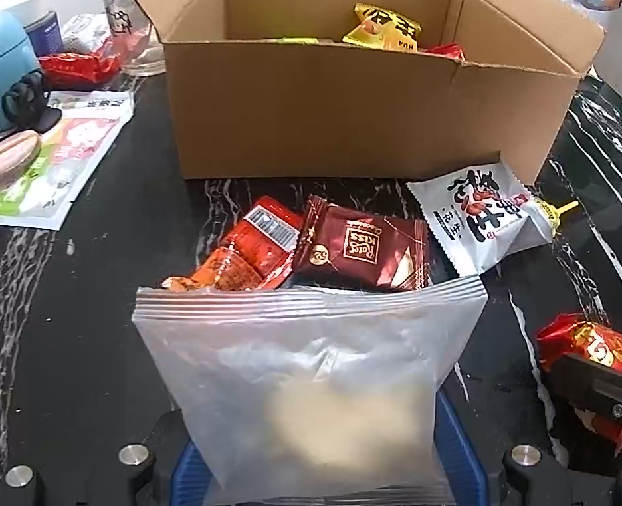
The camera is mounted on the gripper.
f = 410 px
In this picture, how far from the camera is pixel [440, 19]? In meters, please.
About 0.370 meters
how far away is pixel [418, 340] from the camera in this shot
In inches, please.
About 3.8 inches
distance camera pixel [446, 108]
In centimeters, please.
About 19.9 centimeters
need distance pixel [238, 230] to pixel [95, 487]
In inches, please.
About 5.7 inches
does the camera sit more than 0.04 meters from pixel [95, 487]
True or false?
True
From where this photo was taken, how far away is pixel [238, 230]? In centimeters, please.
About 19.5 centimeters
